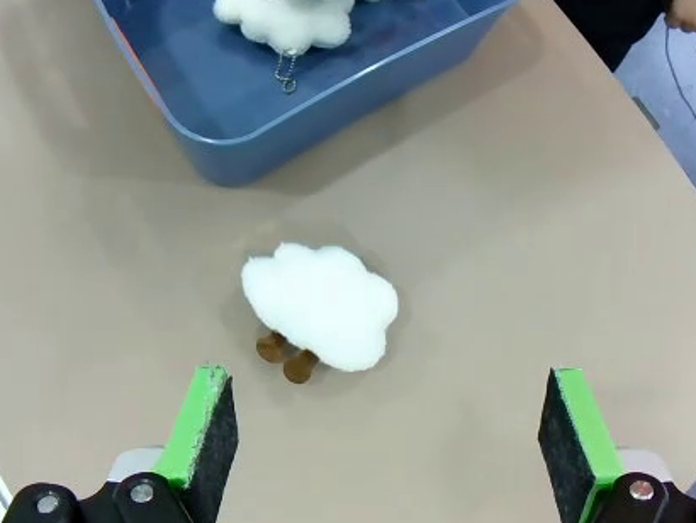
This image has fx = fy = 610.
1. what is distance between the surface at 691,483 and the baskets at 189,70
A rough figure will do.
My estimate is 52 cm.
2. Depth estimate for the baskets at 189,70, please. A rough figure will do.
Close to 44 cm.
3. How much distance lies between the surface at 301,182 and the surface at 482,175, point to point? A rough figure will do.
I'd say 14 cm.
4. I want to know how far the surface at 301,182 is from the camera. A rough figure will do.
Its depth is about 45 cm.
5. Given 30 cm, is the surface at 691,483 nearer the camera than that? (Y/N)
N
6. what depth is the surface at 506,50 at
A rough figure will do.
About 50 cm from the camera.
